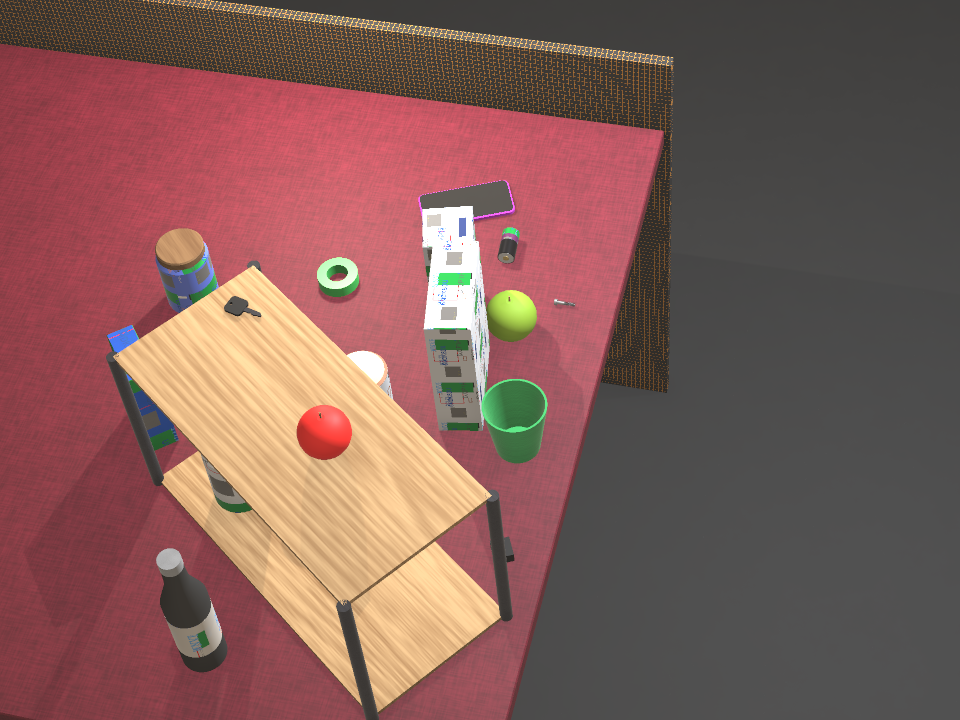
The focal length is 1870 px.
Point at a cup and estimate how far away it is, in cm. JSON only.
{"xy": [515, 418], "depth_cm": 260.0}
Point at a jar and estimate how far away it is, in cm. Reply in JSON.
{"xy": [184, 268], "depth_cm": 269.5}
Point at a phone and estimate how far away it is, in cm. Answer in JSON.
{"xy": [474, 195], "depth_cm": 287.5}
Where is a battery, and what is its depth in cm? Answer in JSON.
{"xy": [508, 245], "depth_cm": 278.5}
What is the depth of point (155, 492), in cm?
259.2
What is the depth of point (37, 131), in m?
3.039
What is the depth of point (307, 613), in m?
2.450
